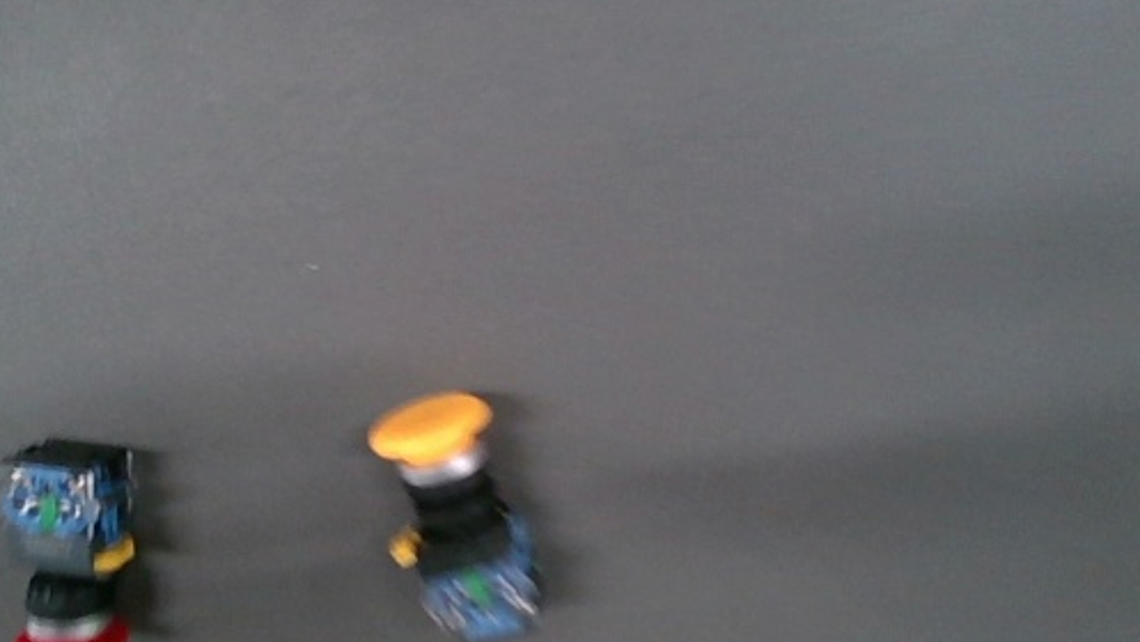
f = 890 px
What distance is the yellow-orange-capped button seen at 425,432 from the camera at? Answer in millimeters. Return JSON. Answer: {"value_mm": 282}
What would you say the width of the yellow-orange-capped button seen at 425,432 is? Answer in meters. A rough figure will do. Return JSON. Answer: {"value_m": 0.04}
